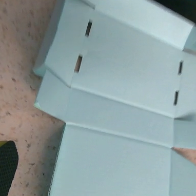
remaining TCP advance to the box at pixel x=121, y=89? A rough figure will do.
15cm
does the tool need to go right to center on the box at pixel x=121, y=89
Reply YES or NO.
YES
